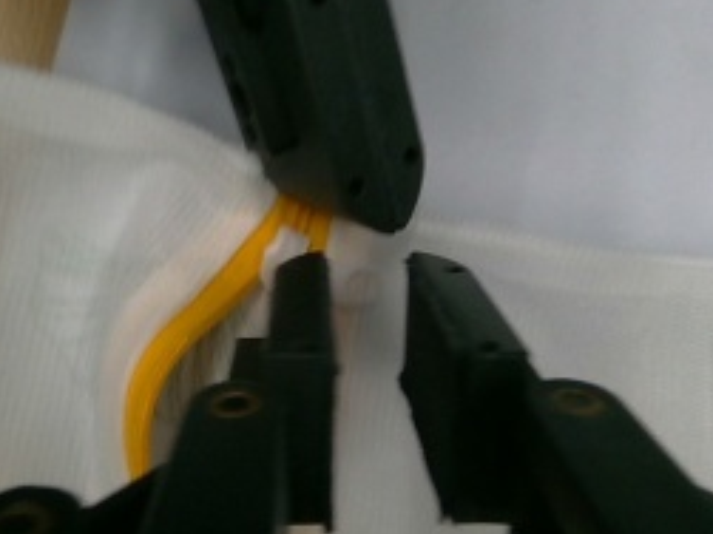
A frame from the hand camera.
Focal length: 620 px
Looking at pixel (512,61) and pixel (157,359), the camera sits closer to pixel (157,359).
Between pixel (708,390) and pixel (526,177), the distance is 0.053 m.
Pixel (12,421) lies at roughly 0.096 m from the camera.
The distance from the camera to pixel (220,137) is 0.107 m.
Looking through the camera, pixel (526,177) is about 0.117 m away.
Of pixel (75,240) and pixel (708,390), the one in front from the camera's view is pixel (75,240).
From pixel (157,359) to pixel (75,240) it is 0.025 m.
